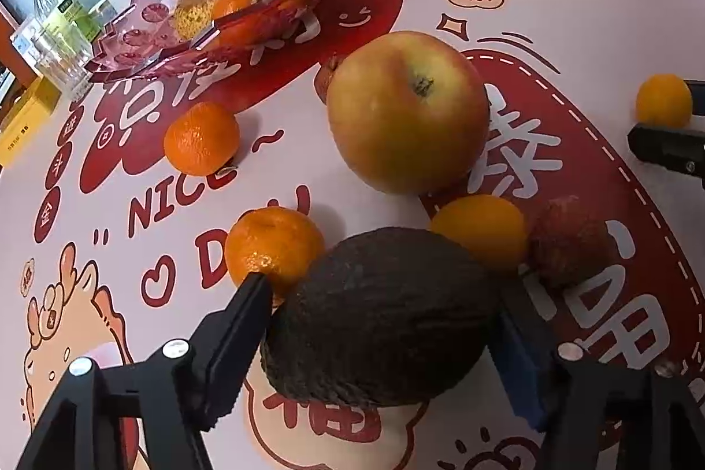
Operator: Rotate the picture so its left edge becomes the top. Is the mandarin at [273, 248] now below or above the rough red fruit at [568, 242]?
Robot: above
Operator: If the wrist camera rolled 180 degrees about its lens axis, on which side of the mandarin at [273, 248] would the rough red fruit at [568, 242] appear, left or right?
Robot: left
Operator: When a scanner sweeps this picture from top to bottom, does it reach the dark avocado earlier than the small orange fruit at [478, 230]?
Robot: no
